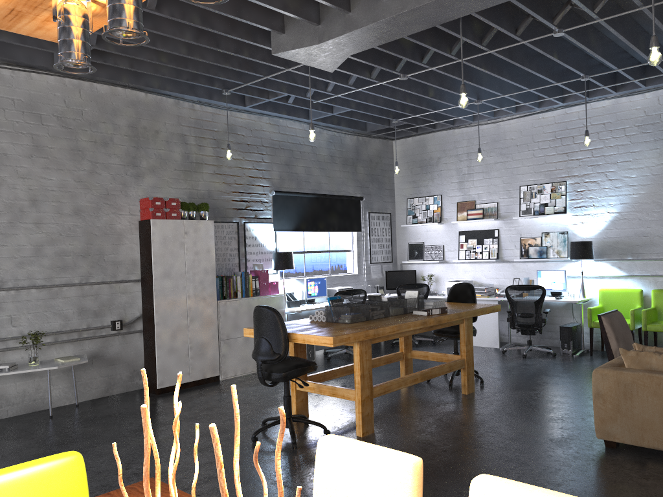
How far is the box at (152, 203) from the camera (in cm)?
682.7
